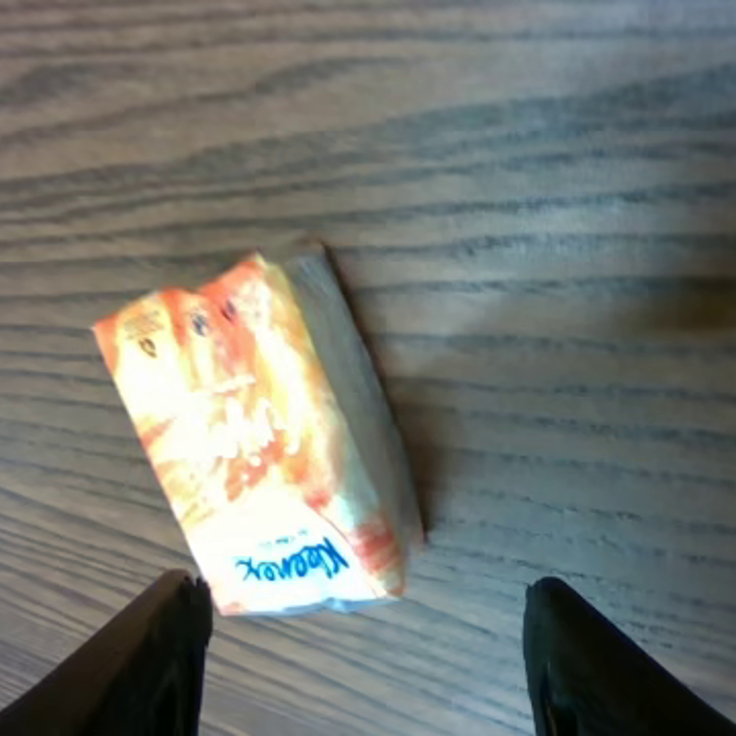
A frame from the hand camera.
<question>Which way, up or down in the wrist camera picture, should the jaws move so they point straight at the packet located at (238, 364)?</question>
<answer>Up.</answer>
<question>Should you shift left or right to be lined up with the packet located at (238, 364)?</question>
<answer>Left.</answer>
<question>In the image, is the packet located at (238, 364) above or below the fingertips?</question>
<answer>Above.</answer>
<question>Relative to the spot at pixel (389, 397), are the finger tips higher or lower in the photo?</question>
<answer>Lower.</answer>
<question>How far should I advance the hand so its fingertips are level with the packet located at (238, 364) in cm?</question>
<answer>4.6 centimetres.</answer>
